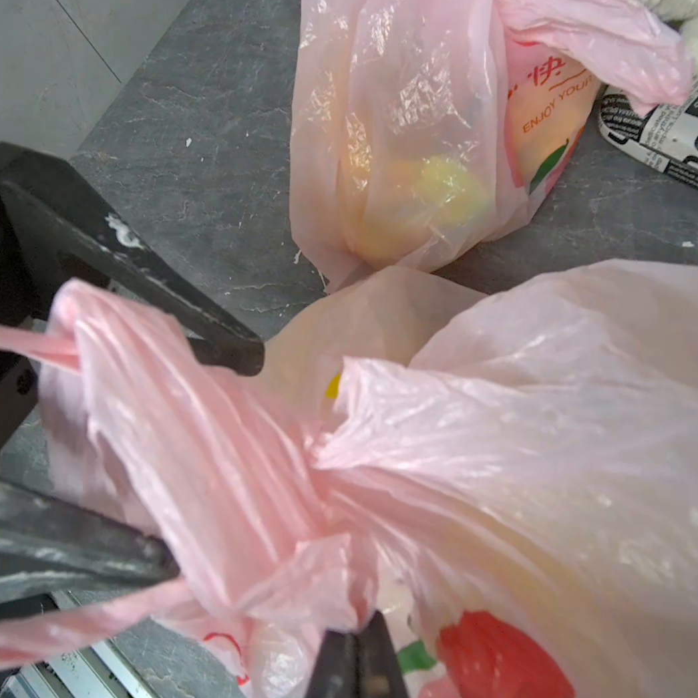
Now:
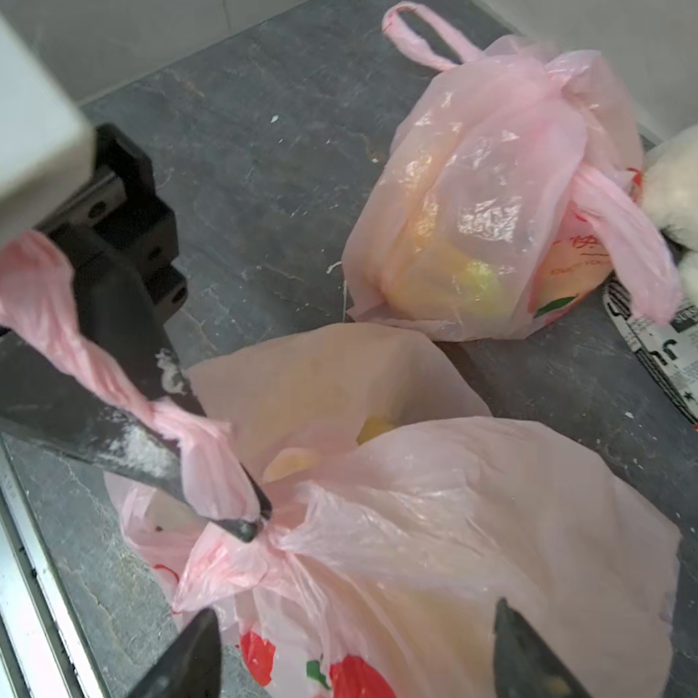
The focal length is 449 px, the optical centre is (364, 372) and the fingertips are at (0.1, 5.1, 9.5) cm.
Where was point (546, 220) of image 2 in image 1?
[486, 65]
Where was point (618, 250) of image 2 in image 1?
[587, 47]
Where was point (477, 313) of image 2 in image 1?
[458, 217]
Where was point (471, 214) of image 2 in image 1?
[399, 106]
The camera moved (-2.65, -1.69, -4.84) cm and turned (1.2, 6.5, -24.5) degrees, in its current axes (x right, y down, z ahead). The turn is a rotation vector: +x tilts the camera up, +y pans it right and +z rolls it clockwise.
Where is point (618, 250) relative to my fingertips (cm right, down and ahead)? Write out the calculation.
Same point in image 1: (587, 47)
Lens distortion: small, but non-square pixels can throw off triangulation
Depth by eye ≈ 27.4 cm
Right of the camera ≈ 15.5 cm
Down from the camera ≈ -6.9 cm
Offset = (right, down, depth) − fingertips = (15.5, -6.9, 27.4) − (0.1, 5.1, 9.5) = (15.4, -12.0, 17.9) cm
If I closed now, would that point be between the fingertips? no
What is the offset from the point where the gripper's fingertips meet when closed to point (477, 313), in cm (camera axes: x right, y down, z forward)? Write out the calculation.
Same point in image 1: (458, 217)
Lens distortion: small, but non-square pixels can throw off triangulation
Depth by eye ≈ 32.3 cm
Right of the camera ≈ 8.2 cm
Down from the camera ≈ -4.0 cm
Offset = (right, down, depth) − fingertips = (8.2, -4.0, 32.3) − (0.1, 5.1, 9.5) = (8.1, -9.1, 22.8) cm
If I closed now, would that point be between the fingertips? no
